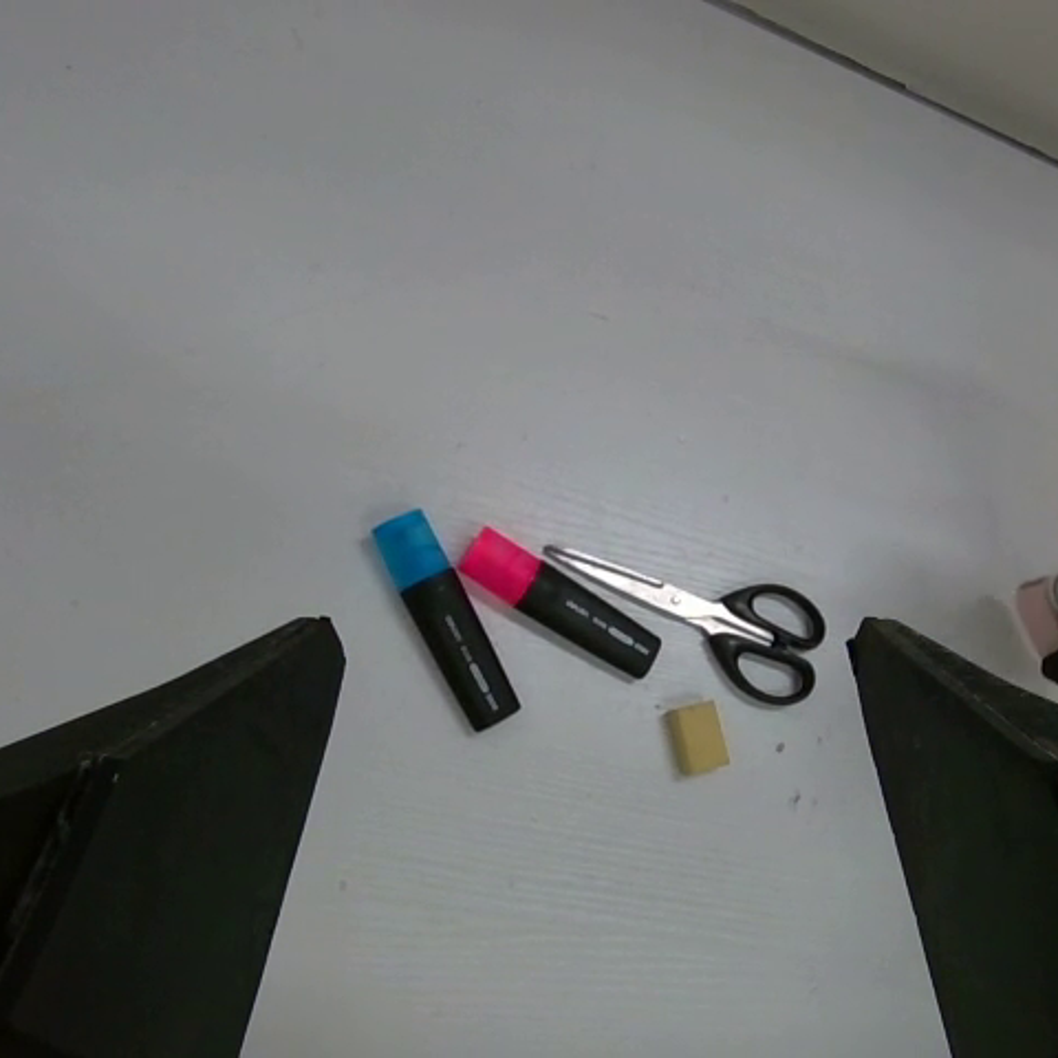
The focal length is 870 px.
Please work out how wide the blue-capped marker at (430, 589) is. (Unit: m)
0.024
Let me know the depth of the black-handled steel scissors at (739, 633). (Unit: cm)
45.0
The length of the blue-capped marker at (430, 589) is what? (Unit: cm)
10.2
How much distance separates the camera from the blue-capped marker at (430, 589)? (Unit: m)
0.387
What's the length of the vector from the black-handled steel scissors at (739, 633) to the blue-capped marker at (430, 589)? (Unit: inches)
6.4
